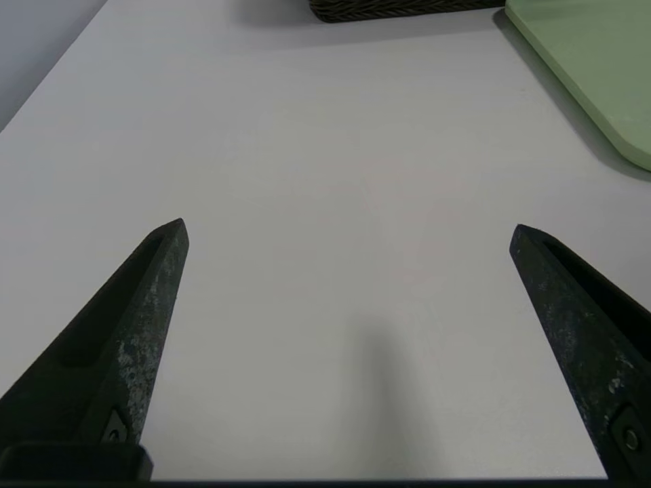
The direct distance between the spot at column 432, row 102 and the tray seen at column 641, row 81 works out to 14.1 cm.
From the viewpoint of this photo, the tray seen at column 641, row 81 is 30.1 cm away.
Going straight from the spot at column 26, row 208 to the spot at column 382, row 253 covers 22.5 cm.
